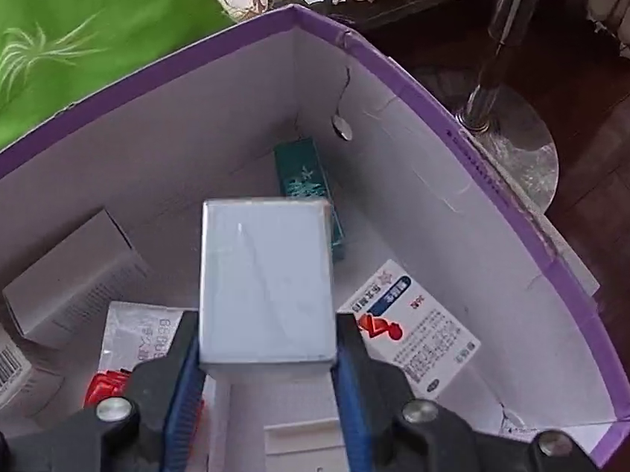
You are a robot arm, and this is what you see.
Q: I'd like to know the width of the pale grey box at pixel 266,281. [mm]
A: Maybe 32 millimeters.
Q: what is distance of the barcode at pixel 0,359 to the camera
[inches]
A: It's about 8.5 inches away.
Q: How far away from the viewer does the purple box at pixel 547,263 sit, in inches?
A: It's 5.8 inches away.
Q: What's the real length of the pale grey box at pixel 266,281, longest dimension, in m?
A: About 0.047 meters.
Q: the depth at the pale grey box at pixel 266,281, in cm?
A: Maybe 10.9 centimeters.
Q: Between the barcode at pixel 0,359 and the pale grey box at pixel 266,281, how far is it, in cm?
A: That's roughly 19.8 centimeters.
